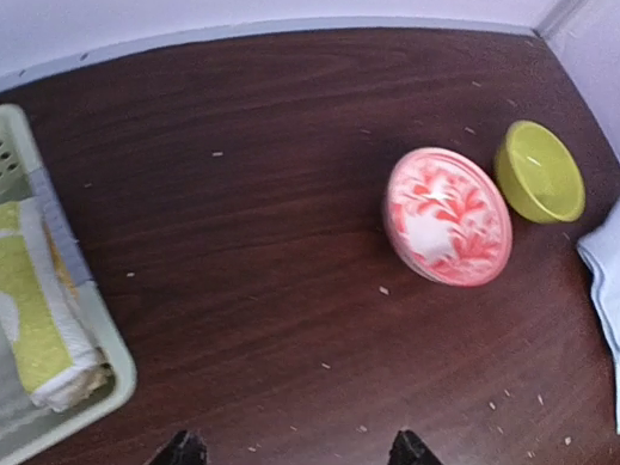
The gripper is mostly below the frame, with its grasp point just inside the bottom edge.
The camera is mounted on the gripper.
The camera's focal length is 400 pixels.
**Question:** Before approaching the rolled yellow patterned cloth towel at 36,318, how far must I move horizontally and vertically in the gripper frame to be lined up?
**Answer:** In the tool frame, pointing the fingers straight at the rolled yellow patterned cloth towel at 36,318 calls for a shift of 0.157 meters to the left and 0.040 meters down.

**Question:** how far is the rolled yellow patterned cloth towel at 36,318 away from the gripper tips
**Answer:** The fingertips are 0.194 meters from the rolled yellow patterned cloth towel at 36,318.

